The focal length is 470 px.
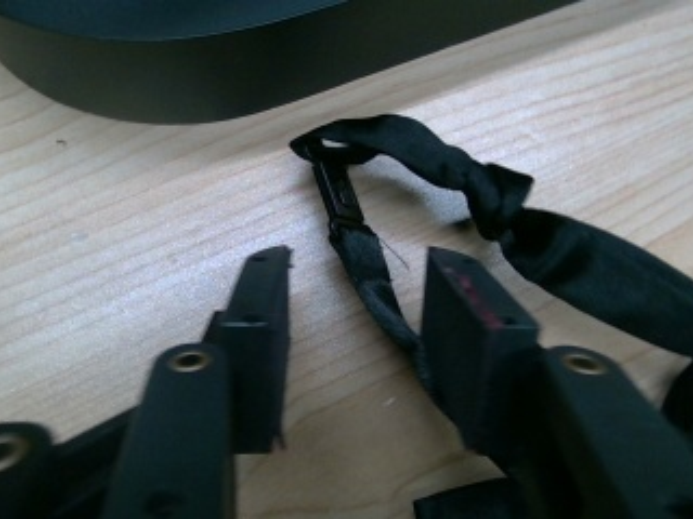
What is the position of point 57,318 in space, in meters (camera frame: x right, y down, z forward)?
(-0.069, 0.014, 0.107)

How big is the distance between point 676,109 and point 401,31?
8.5 centimetres

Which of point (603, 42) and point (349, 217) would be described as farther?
point (603, 42)

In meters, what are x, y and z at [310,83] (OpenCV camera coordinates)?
(-0.010, -0.049, 0.131)

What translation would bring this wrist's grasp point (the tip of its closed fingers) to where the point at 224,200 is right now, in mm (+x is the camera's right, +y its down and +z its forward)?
(-33, -23, 8)

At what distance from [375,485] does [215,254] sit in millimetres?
65

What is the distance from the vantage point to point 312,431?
102 millimetres

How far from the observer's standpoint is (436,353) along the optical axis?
0.09 m

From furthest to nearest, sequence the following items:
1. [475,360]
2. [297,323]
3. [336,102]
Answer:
[336,102] > [297,323] > [475,360]

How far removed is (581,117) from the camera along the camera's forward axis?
0.14 metres

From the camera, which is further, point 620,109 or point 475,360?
point 620,109

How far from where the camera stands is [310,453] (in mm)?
100

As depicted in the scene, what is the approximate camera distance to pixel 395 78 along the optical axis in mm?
141

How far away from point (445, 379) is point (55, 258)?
0.10m

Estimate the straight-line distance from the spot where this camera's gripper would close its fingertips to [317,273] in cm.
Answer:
1.0

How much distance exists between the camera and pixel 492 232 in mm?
103

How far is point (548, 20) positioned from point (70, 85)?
0.14 meters

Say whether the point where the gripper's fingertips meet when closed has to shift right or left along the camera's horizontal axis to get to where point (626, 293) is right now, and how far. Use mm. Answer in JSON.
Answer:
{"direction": "right", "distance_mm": 52}

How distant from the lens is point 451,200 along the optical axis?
127mm

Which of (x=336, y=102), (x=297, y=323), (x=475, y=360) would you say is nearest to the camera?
(x=475, y=360)

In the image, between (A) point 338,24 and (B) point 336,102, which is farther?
(B) point 336,102

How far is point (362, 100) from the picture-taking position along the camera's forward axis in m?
0.14

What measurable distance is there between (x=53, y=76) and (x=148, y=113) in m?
0.03

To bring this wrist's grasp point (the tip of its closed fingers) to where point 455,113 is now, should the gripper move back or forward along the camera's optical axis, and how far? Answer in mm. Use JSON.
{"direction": "forward", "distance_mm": 24}

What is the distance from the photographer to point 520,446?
0.07 metres

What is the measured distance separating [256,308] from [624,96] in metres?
0.13

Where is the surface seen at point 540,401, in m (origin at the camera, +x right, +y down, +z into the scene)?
(0.027, 0.020, 0.068)
